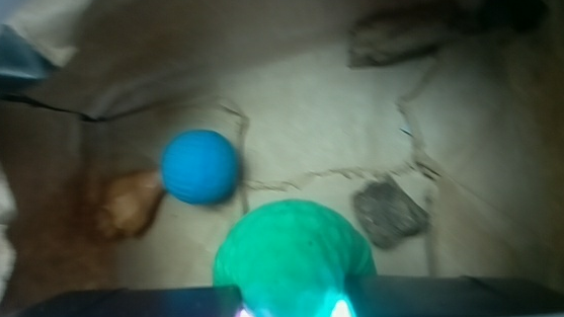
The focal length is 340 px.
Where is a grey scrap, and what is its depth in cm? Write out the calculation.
Pixel: (389, 216)
Endpoints: (374, 181), (403, 237)
Apparent size = √((403 - 374)² + (237 - 181)²) = 63 px
True size ≈ 3.3 cm
Distance from the camera = focal length · true size / apparent size = 340 · 3.3 / 63 = 17.8 cm
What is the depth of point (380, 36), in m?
0.171
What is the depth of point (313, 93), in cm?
19.6
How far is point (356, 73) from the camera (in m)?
0.191
